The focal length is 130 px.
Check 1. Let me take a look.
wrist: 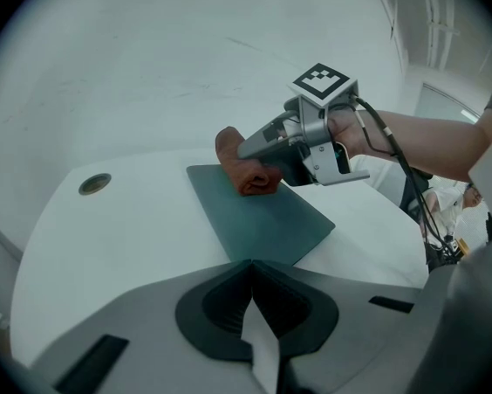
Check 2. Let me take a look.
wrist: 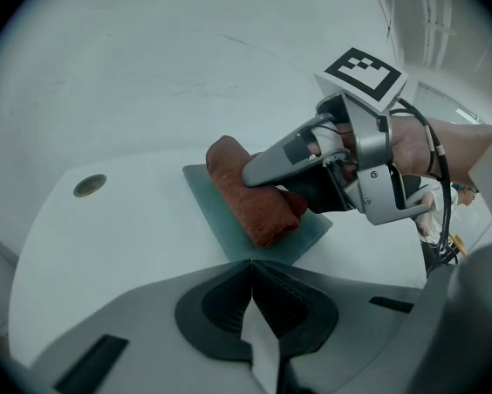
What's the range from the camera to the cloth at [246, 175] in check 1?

about 194 millimeters

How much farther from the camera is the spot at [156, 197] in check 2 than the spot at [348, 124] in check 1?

64 millimeters

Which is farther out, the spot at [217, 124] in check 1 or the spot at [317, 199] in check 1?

the spot at [217, 124] in check 1

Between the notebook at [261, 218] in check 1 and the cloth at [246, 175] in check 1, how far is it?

about 68 millimeters

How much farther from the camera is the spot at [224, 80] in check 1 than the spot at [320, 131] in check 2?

194 millimeters

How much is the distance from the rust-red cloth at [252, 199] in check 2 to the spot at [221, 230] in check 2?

about 58 millimeters

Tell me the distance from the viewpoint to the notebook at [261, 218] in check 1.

about 173 millimeters

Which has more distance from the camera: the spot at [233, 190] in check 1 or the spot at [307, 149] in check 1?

the spot at [233, 190] in check 1

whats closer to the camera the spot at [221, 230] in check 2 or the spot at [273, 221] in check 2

the spot at [273, 221] in check 2

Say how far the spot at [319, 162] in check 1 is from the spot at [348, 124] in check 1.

about 65 millimeters

